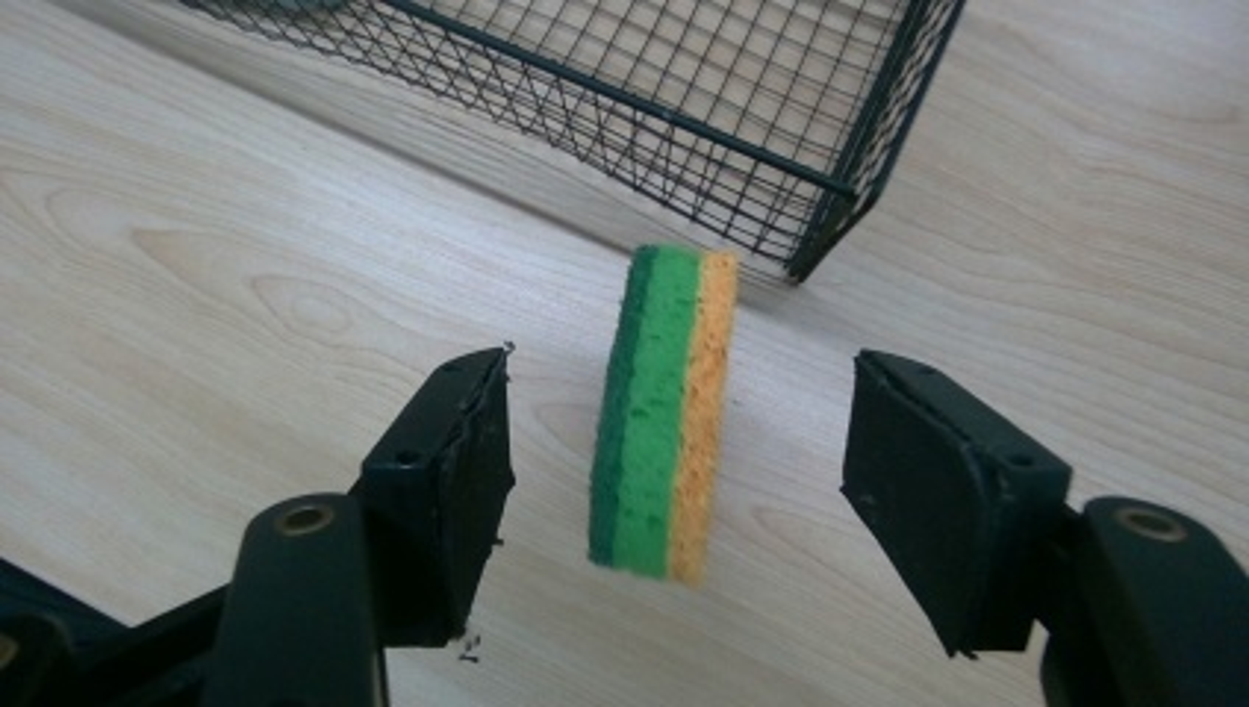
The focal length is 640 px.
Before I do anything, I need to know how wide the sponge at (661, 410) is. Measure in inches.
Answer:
About 1.0 in
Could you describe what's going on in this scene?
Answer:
A gripper with two black fingers is held over a pale wood-grain surface, with a green and orange sponge lying between its fingers. Just beyond the sponge, part of a dark wire mesh basket comes into view.
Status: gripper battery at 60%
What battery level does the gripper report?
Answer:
60%
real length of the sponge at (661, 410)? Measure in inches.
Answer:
About 3.0 in
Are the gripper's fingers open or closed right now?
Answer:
The gripper's fingers are open, with a gap between them.
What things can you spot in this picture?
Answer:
I can see a striped sponge, part of a dark wire mesh basket, a pale wood-grain surface and two black gripper fingers.
